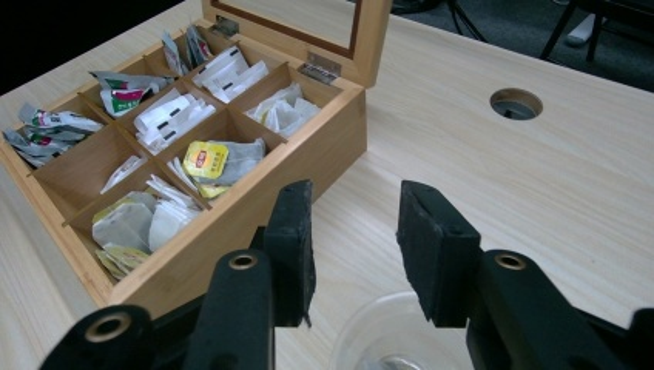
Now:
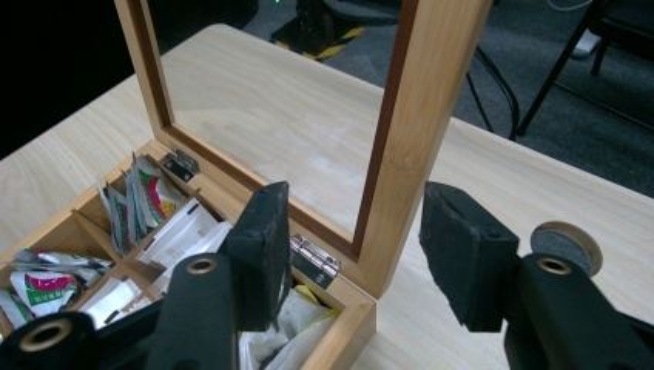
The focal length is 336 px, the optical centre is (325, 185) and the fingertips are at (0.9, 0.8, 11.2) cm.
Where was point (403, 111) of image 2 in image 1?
out of view
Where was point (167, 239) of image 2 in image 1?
[214, 71]
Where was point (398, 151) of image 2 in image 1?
out of view
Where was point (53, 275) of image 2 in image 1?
[131, 90]
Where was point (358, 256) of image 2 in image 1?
[353, 55]
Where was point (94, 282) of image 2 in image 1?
[163, 87]
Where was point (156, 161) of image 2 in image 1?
[205, 29]
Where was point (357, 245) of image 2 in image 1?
[351, 49]
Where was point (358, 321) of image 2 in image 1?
[352, 96]
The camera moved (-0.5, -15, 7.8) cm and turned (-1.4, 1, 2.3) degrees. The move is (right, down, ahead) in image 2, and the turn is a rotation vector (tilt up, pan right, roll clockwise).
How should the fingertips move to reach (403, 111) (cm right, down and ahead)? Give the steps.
In image 1: out of view, so can't triangulate
Depth by eye ≈ 12.0 cm
Right of the camera = (x − centre x) × depth ÷ focal length = (403 − 325) × 12.0 ÷ 336 = 2.8 cm
Down from the camera = (y − centre y) × depth ÷ focal length = (111 − 185) × 12.0 ÷ 336 = -2.6 cm
From the fingertips = (right, down, depth) − fingertips = (2.8, -2.6, 12.0) − (0.9, 0.8, 11.2) = (1.9, -3.4, 0.8) cm
Between the fingers? no
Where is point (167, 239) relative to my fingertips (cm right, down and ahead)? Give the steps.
In image 1: (214, 71)
Lens distortion: small
With the camera's turn undone = (214, 71) rotated by (1.4, -1, -2.3) degrees = (202, 66)
Shift in y = 66 − 239 = -173 px
Pixels from centre = 66 − 185 = -119 px
Depth = (focal length × move down − pixels from centre × move ahead) ÷ shift = (336 × (-15) − (-119) × 7.8) ÷ (-173) = (-5040 − (-928.2)) ÷ (-173) = -4111.8 ÷ (-173) = 23.8 cm
Right of the camera = (x − centre x) × depth ÷ focal length = (167 − 325) × 23.8 ÷ 336 = -11.2 cm
Down from the camera = (y − centre y) × depth ÷ focal length = (239 − 185) × 23.8 ÷ 336 = 3.8 cm
From the fingertips = (right, down, depth) − fingertips = (-11.2, 3.8, 23.8) − (0.9, 0.8, 11.2) = (-12.1, 3.0, 12.6) cm
Between the fingers? no
